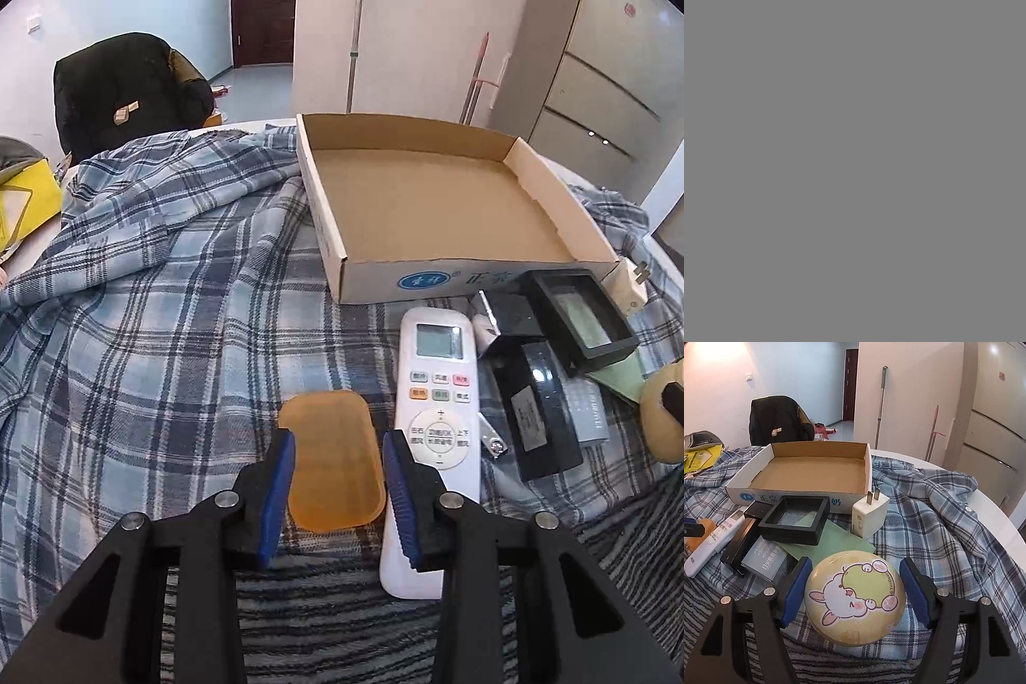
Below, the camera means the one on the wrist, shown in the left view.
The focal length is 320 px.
Please report the distance between the lens and the plaid shirt at (140, 295). In centimetres, please. A rough figure will do.
Answer:
18
How far does the camera sit from the surface at (258, 496) (centimetres)? A rough figure will do.
Answer:
8
How far is the surface at (100, 429) from me, looking through this camera (centimetres)? A rough figure will do.
Answer:
13
The white remote control at (438, 416) is less than 6 cm from camera, true? Return a boolean.
Answer:
false
The surface at (568, 216) and the surface at (299, 80): how much farther off is the second one (centimetres)? A rough figure will do.
Answer:
88
So which is further, the surface at (221, 313) or the amber soap-like block at (332, 461)?
Answer:
surface at (221, 313)
Out of the surface at (112, 144) and the surface at (335, 355), which one is the farther away?
Answer:
surface at (112, 144)
